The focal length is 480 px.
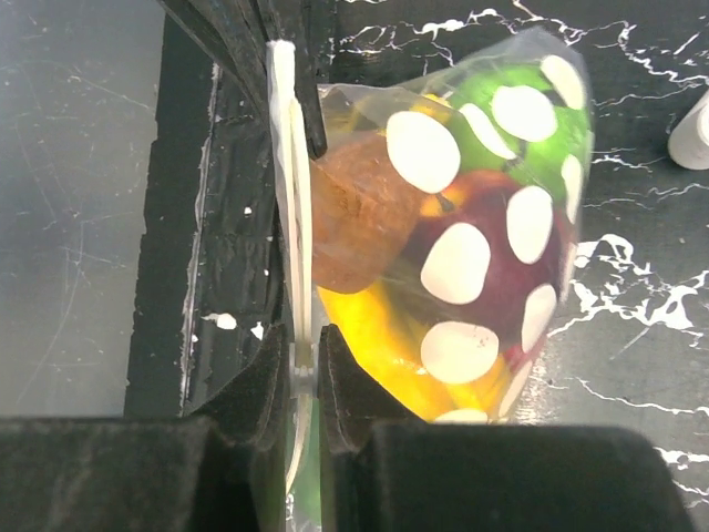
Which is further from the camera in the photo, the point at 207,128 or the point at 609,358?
the point at 207,128

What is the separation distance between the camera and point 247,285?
38.0cm

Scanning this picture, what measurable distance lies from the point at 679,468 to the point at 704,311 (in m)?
0.099

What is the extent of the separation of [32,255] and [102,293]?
0.284 feet

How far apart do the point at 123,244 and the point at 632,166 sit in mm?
391

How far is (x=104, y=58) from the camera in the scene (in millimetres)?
417

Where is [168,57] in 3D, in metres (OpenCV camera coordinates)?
(-0.161, -0.181, 0.403)

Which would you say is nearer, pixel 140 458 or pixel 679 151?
pixel 140 458

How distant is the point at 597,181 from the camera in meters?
0.334

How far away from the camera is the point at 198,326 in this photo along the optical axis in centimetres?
38.4

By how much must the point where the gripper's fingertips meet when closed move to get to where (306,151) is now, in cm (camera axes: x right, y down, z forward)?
(0.3, -5.0, -2.5)

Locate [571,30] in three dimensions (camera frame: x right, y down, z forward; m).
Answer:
(0.148, -0.162, 0.343)

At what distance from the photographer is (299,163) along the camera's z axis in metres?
0.122

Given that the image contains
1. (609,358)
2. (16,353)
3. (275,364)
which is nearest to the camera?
(275,364)

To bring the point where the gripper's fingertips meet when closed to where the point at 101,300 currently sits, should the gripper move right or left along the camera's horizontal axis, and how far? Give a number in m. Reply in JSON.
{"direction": "left", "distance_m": 0.206}

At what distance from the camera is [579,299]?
1.087 feet

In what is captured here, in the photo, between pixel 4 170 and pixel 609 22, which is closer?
pixel 609 22

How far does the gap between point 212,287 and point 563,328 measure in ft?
0.857

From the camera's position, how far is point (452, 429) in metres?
0.034

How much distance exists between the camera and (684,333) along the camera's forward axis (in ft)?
1.047

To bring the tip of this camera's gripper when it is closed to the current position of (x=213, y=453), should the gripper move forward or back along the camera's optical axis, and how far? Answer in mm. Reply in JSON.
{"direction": "back", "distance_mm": 112}

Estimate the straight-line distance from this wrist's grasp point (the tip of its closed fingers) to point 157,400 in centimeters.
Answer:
29.4

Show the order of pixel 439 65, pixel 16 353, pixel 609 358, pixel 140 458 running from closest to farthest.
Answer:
pixel 140 458
pixel 609 358
pixel 439 65
pixel 16 353

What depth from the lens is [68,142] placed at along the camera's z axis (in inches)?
16.49

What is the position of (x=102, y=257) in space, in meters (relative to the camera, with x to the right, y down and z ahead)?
(-0.221, -0.007, 0.403)

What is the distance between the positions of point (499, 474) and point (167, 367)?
1.297 feet

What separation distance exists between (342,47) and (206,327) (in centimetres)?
24.7
